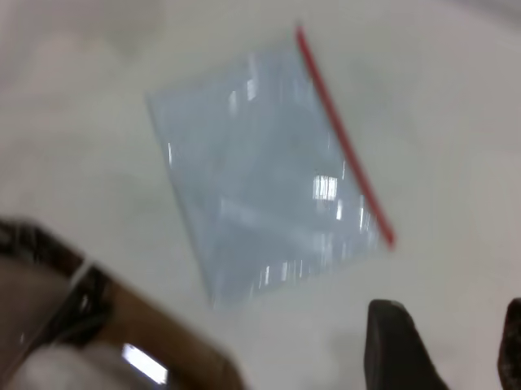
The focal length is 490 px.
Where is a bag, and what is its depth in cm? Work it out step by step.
Position in the image: (260, 178)
Edges: (214, 71), (307, 277)
Size in the image = sqrt((307 - 214)**2 + (277 - 71)**2) = 226 px
Real size ~ 30.5 cm
Depth = focal length * real size / size in the image = 490 * 30.5 / 226 = 66.1 cm
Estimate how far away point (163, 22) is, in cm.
70.9
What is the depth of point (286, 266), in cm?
59.7
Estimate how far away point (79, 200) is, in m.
0.655
